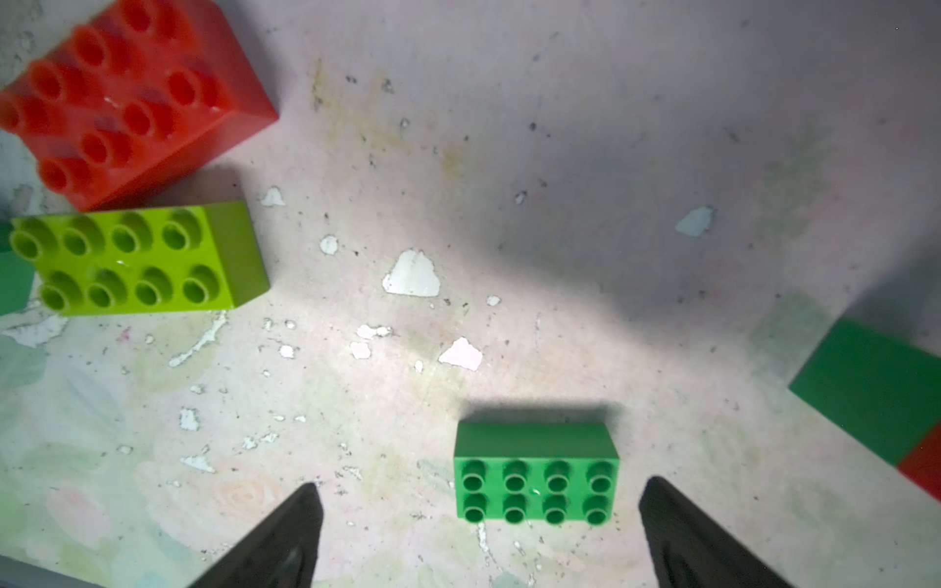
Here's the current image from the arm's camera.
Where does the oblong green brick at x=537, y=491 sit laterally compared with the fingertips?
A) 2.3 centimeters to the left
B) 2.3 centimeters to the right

B) 2.3 centimeters to the right

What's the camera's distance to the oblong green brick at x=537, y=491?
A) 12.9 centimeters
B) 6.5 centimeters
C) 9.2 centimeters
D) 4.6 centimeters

A) 12.9 centimeters

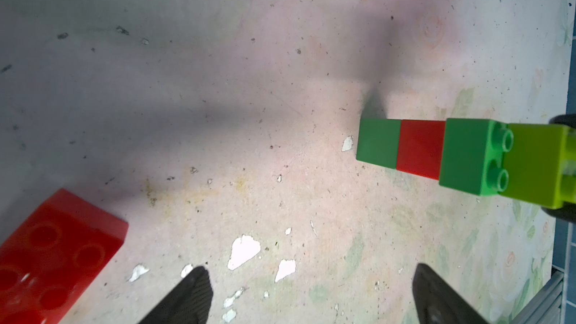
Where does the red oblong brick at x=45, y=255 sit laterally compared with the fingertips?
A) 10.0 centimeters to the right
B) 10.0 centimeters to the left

B) 10.0 centimeters to the left

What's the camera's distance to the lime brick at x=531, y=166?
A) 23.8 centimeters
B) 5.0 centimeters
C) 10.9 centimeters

C) 10.9 centimeters

